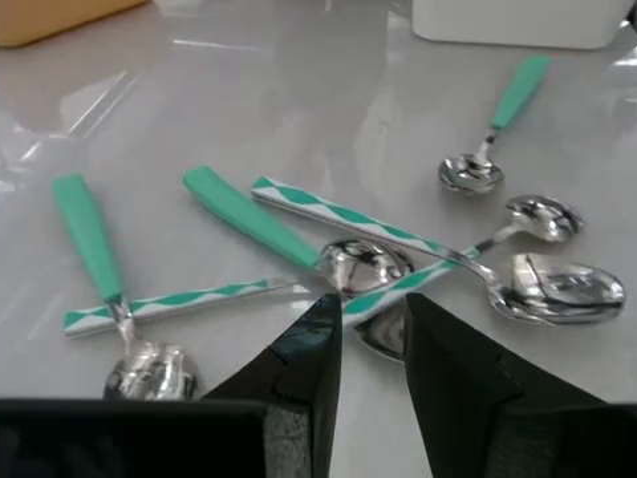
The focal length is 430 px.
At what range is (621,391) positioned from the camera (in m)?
0.184

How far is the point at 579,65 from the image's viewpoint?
1.221 ft

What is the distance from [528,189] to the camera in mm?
271

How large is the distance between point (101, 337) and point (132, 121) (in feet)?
0.624

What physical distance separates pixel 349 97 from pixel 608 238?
0.212m

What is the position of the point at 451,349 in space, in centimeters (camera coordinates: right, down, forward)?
(2.3, 1.9, 7.3)

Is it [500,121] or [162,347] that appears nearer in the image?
[162,347]

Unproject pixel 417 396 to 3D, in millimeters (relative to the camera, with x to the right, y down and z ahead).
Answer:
(22, 35, 94)

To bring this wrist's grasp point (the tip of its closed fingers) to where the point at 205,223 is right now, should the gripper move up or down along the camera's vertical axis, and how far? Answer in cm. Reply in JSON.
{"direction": "up", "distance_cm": 2.9}

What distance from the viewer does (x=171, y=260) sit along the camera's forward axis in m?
0.244

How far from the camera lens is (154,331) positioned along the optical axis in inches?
8.47

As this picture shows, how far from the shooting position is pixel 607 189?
268 millimetres

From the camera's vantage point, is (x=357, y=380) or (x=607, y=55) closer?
(x=357, y=380)

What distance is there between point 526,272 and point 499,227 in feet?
0.178

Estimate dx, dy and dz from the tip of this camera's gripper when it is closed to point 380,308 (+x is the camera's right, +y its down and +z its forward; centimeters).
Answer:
(1.7, 1.3, 9.4)

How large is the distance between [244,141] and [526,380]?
0.282 metres

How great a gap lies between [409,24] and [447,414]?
446 millimetres

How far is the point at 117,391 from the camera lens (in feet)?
0.598

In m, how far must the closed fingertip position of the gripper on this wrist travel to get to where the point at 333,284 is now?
0.112

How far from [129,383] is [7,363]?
2.85 inches

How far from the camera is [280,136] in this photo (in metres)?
0.318

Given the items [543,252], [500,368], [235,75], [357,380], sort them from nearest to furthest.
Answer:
1. [500,368]
2. [357,380]
3. [543,252]
4. [235,75]

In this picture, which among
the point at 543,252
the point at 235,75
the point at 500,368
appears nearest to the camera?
the point at 500,368

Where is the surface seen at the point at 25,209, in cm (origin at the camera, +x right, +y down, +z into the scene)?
(-18.6, -1.9, 27.6)

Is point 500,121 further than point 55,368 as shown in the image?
Yes

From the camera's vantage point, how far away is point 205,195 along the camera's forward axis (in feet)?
0.851

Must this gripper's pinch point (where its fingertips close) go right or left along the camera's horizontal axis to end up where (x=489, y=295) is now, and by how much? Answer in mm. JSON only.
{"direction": "right", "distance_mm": 70}
